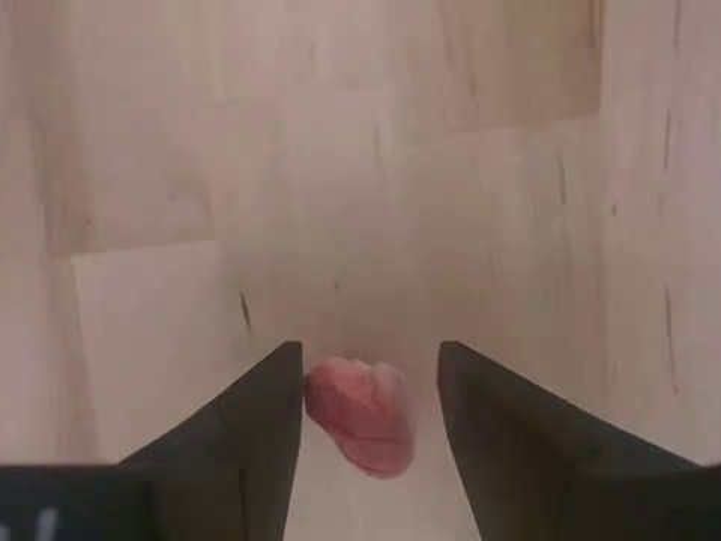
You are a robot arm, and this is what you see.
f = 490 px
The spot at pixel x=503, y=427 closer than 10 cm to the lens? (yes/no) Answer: yes
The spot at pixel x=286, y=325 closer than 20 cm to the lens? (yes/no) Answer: yes
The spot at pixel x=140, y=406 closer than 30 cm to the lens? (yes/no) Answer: yes
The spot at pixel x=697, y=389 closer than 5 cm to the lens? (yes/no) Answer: no
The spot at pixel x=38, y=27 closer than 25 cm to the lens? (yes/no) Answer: yes
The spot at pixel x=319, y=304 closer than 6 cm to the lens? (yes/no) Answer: no
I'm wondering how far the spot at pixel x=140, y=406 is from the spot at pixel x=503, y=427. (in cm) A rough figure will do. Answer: 10
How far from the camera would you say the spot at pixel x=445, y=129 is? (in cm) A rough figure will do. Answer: 12
